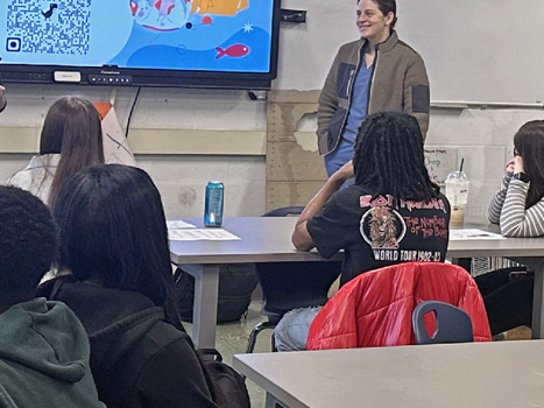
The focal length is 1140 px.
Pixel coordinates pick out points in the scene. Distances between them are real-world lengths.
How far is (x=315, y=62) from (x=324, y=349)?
338cm

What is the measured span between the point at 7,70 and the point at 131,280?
12.3 ft

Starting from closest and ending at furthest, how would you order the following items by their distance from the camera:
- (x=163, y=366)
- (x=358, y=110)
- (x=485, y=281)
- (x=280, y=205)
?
(x=163, y=366) → (x=485, y=281) → (x=358, y=110) → (x=280, y=205)

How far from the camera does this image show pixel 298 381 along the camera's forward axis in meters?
2.23

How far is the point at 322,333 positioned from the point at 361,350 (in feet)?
1.08

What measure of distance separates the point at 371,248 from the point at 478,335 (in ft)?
1.75

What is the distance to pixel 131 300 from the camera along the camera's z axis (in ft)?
6.15

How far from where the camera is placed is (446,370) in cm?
236

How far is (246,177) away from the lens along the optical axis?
236 inches

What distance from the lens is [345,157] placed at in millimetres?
5177

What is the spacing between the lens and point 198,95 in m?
5.81

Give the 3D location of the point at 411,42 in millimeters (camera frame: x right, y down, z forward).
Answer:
(758, -874, 6133)

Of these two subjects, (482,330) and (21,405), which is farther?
(482,330)

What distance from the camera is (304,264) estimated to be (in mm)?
4329

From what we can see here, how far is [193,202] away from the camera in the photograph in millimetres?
5926

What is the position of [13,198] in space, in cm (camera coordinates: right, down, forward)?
(-37, -1, 163)

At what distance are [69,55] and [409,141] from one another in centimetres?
264

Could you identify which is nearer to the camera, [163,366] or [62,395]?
[62,395]

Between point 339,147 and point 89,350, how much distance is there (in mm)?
3641

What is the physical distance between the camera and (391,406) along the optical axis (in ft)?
6.85

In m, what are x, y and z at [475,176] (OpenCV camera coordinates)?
(1.15, -0.15, 6.39)

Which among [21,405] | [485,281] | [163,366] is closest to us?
[21,405]

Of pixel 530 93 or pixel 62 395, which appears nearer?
pixel 62 395
